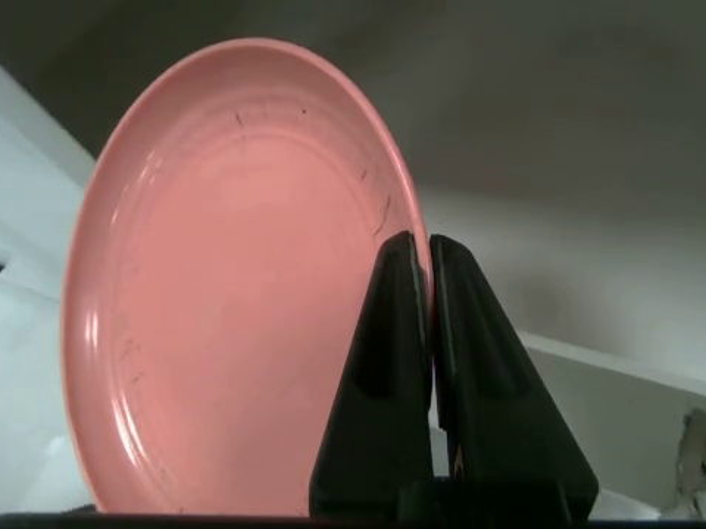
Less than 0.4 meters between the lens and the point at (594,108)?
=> Yes
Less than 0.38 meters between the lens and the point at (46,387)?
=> No
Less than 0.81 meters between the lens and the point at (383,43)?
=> Yes
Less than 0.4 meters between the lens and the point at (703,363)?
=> Yes
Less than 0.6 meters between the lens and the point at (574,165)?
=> Yes
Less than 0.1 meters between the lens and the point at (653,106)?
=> No
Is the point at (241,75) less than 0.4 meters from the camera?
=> Yes
